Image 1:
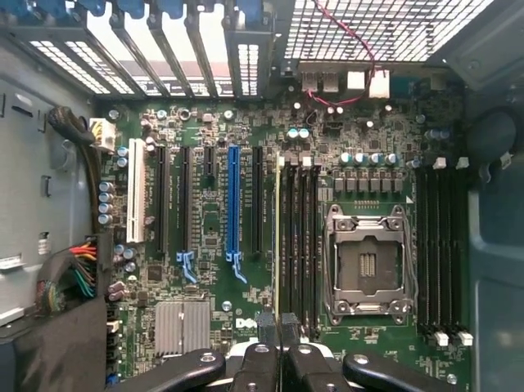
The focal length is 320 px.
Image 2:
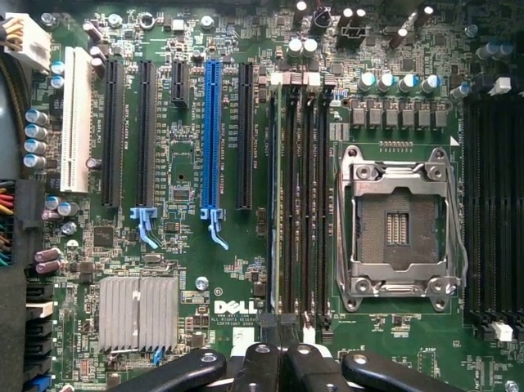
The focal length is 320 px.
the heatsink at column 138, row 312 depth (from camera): 19.3cm
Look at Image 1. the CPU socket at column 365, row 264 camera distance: 27.7cm
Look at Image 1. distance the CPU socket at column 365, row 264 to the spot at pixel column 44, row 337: 23.4cm
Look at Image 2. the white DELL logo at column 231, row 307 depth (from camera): 20.1cm
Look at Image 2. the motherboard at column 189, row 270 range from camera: 20.2cm
